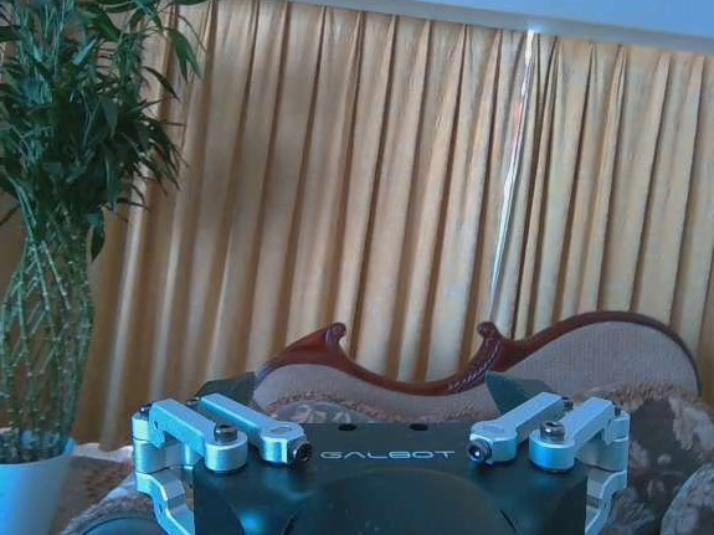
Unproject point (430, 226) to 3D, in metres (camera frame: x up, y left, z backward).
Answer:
(0.197, -0.350, -2.358)

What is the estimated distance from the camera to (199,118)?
2351 mm

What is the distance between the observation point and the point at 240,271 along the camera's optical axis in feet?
7.755

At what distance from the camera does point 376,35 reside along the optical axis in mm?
2374

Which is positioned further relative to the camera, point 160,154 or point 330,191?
point 330,191

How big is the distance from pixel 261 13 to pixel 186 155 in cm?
78.6

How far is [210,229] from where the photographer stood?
2353 millimetres

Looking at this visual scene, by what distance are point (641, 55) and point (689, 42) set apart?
0.195 m

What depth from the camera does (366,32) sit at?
2.374 m

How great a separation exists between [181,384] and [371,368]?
0.920 meters

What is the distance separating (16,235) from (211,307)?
99.2 cm

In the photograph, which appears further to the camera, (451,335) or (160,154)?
(451,335)

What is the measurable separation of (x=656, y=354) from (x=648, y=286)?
74.5cm

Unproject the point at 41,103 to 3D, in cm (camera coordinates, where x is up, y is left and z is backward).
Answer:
(51.8, 99.6, -151.2)

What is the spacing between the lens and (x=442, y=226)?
2.366 m

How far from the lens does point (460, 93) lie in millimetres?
2376

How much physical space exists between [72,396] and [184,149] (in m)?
1.219

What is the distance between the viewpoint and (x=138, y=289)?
2.324 meters

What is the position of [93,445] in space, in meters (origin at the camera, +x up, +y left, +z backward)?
(-0.867, 1.285, -2.343)

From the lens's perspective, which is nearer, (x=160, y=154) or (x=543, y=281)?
(x=160, y=154)

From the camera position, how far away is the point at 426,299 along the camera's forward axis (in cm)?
236.3
